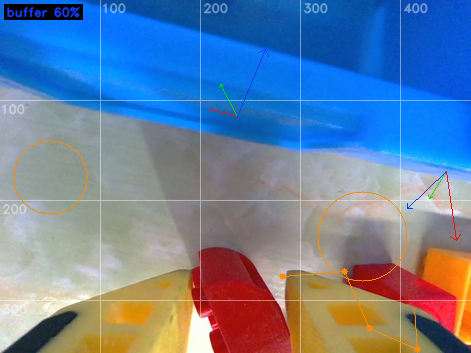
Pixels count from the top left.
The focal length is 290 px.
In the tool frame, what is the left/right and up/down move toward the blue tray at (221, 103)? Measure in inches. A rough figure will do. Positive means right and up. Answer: (+0, +2)
